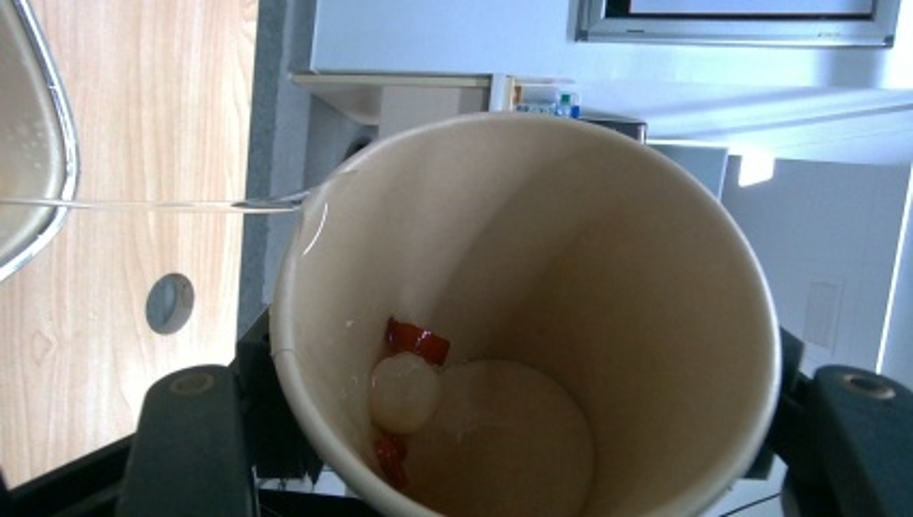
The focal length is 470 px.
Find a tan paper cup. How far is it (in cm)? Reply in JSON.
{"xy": [511, 231], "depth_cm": 11.9}
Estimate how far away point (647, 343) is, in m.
0.097
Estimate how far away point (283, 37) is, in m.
1.470
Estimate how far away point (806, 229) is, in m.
2.103
